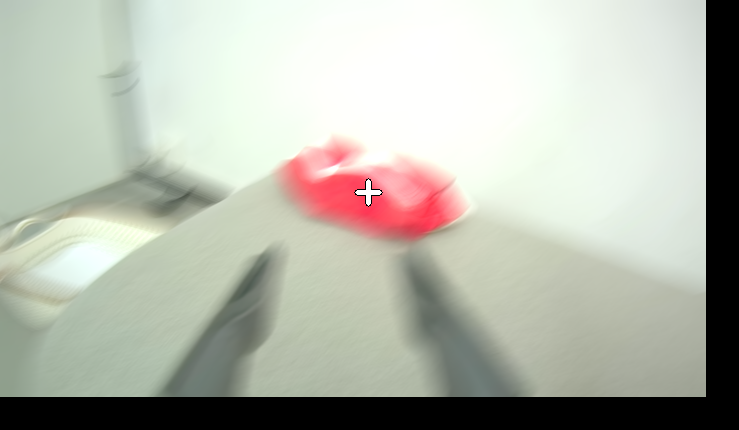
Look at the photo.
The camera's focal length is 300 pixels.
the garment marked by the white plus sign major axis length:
24.7 cm.
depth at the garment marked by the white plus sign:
34.8 cm.
